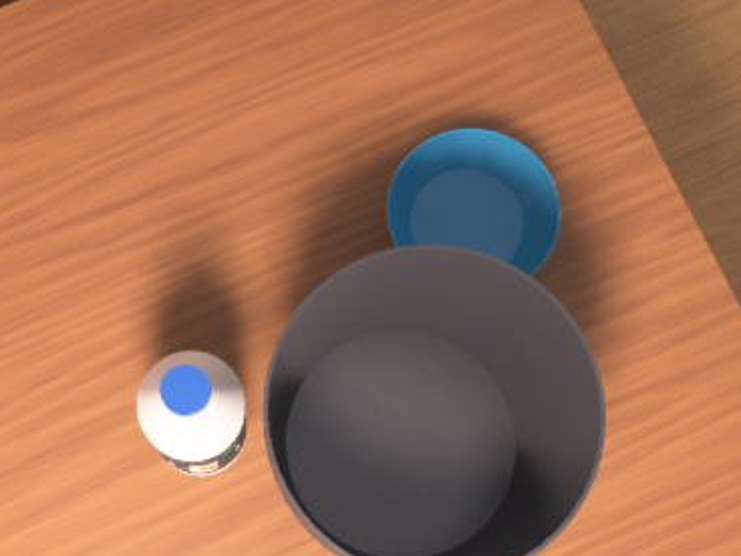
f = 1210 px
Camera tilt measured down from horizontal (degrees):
75
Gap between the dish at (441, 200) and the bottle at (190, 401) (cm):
15.9
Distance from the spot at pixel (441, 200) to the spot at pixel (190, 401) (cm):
32.1
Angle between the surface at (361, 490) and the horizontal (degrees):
0
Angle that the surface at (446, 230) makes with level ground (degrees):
0
